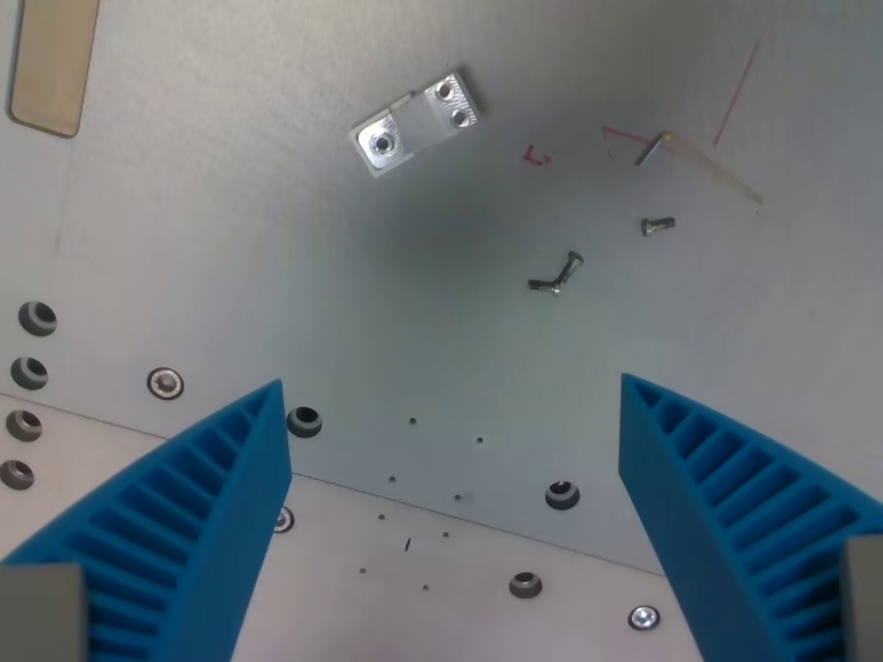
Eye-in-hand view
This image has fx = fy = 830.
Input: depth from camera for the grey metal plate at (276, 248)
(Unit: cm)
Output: 38.5 centimetres.
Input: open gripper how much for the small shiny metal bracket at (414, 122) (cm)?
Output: 2.2 centimetres.
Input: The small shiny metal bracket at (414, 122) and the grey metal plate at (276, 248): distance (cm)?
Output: 9.2 centimetres.
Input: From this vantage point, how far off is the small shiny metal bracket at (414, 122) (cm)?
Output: 33.7 centimetres.
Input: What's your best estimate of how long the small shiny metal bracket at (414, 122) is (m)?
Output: 0.052 metres.
